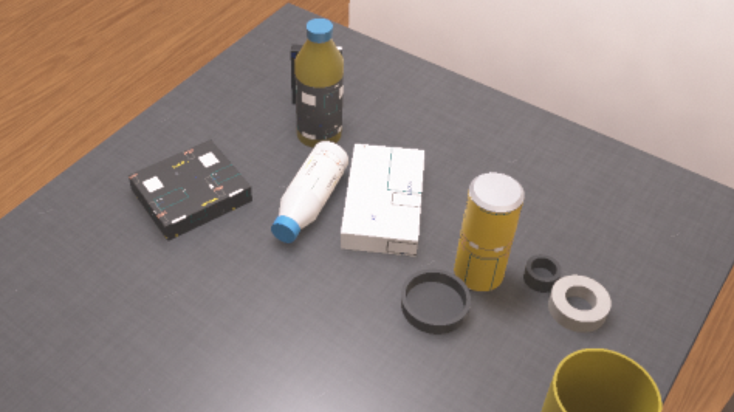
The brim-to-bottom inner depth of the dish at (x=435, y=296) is 15 mm.
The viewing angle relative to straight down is 43°.
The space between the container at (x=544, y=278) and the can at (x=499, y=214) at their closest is 21 mm.
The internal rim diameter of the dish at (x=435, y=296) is 63 mm.
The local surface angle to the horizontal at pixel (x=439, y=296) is 0°.
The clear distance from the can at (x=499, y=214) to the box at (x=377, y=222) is 43 mm.
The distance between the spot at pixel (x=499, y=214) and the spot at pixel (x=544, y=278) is 125 mm.
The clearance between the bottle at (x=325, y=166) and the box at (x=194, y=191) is 41 mm.
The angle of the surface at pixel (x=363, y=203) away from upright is 90°.
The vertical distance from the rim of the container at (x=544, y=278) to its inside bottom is 16 mm.
